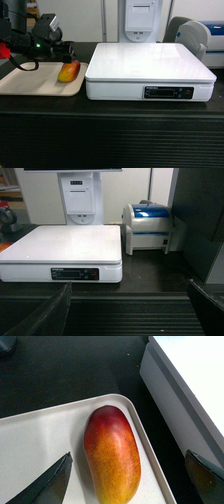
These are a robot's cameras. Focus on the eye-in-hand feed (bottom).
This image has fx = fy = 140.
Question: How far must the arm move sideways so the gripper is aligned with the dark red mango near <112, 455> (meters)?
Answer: 0.012 m left.

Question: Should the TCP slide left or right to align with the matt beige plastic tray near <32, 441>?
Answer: Left.

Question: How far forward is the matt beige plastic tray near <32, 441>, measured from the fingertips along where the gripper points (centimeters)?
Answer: 8.5 cm.

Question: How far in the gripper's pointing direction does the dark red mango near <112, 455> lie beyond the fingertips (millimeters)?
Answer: 29 mm.

